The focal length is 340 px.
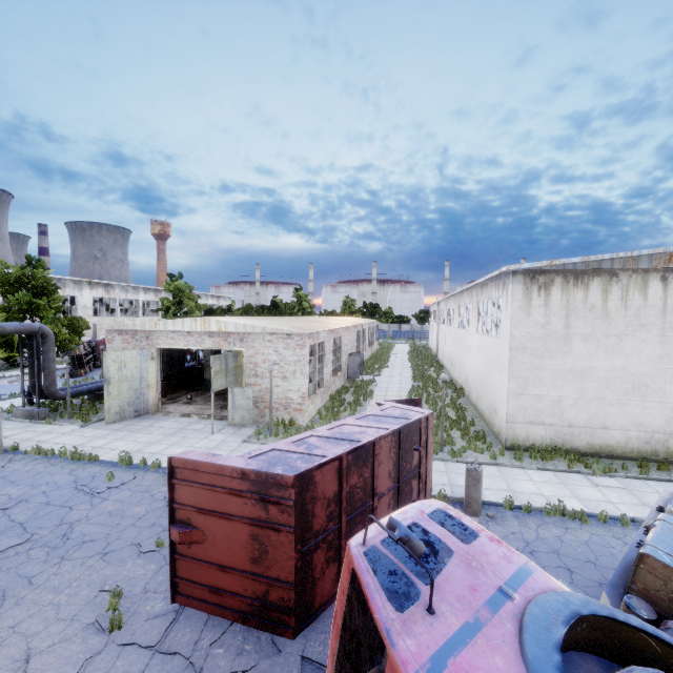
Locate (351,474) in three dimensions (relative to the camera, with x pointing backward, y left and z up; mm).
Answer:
(-7242, -328, -2976)

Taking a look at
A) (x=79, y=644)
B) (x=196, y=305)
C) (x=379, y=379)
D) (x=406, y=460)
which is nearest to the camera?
(x=79, y=644)

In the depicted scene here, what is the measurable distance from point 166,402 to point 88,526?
13614 mm

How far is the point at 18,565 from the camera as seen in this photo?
26.1ft

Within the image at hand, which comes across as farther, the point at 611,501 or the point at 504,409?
the point at 504,409

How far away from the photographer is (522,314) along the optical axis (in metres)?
14.6

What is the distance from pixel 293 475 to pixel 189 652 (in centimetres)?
359

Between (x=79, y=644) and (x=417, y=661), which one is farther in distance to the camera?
(x=79, y=644)

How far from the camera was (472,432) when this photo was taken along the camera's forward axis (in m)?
17.4

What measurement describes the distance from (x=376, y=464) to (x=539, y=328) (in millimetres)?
10783

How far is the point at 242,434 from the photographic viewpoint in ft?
54.8

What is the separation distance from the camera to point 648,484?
1216cm

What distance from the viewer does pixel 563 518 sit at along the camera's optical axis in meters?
10.0

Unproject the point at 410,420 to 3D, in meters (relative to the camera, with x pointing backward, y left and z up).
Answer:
(-9.13, -2.01, -2.27)

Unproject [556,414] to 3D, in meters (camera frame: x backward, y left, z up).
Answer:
(-14.58, -9.54, -3.39)

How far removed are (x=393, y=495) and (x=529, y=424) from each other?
9.38 metres

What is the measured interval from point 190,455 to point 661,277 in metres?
18.0

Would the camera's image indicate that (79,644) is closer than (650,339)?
Yes

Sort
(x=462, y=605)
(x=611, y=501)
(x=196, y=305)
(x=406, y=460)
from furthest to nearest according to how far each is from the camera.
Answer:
(x=196, y=305) > (x=611, y=501) > (x=406, y=460) > (x=462, y=605)

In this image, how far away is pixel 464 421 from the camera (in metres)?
19.2

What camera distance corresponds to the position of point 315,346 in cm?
2038

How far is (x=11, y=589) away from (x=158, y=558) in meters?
2.84

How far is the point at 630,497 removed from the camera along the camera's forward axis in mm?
11172
